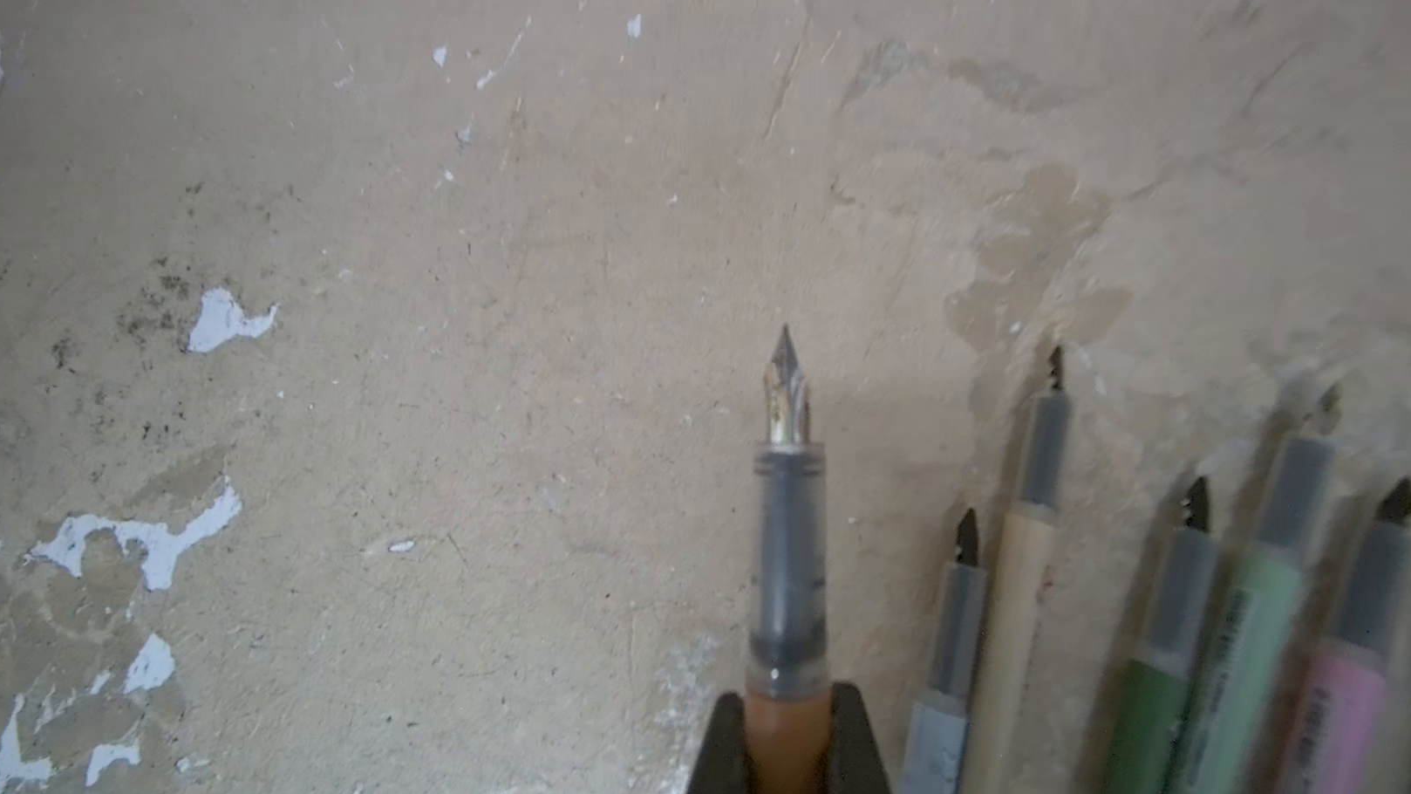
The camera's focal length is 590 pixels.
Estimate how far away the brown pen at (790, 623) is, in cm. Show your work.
Real size ≈ 1.0 cm
Edge pixels: (750, 623), (825, 623)
Size in pixels = 825 − 750 = 75 px
Depth = focal length × real size ÷ size in pixels = 590 × 1.0 ÷ 75 = 7.9 cm
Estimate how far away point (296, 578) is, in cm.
16.8
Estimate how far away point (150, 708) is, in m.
0.16
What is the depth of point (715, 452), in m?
0.16
